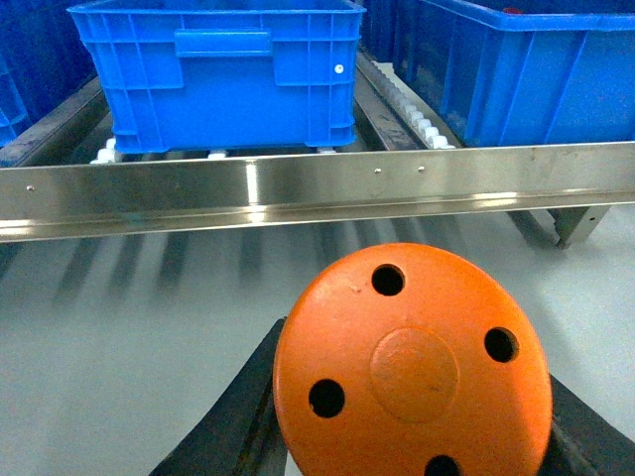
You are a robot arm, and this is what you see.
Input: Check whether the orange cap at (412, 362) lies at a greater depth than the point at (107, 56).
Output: Nope.
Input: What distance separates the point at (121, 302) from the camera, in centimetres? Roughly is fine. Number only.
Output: 75
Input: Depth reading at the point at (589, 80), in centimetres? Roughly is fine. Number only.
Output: 48
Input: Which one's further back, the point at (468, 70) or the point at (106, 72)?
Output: point at (468, 70)
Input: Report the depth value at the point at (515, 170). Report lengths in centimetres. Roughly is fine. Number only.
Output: 49
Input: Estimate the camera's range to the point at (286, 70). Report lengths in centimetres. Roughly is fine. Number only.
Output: 47
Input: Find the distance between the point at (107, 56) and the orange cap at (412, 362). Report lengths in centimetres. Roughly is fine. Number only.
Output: 51
